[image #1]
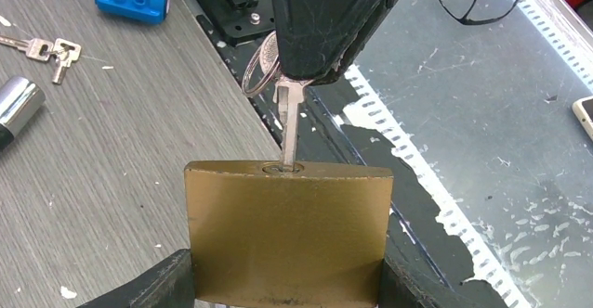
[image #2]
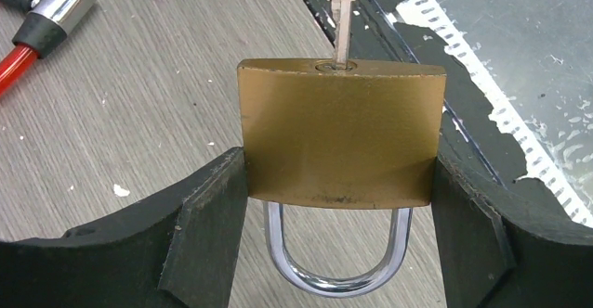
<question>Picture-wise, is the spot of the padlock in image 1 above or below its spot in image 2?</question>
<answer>Below.</answer>
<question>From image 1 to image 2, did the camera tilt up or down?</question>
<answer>Down.</answer>
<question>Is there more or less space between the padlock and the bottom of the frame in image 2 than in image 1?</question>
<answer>More.</answer>
